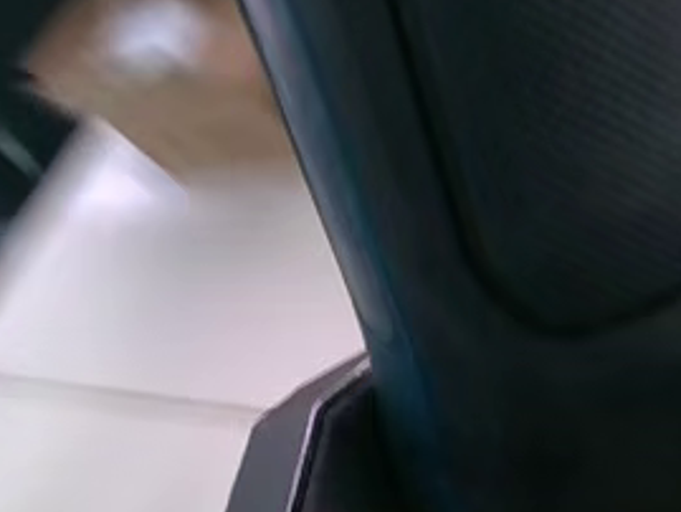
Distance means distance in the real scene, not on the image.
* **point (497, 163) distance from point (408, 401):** 22 mm
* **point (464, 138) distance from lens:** 62 mm
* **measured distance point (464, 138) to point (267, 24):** 15 mm
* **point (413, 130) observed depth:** 63 mm
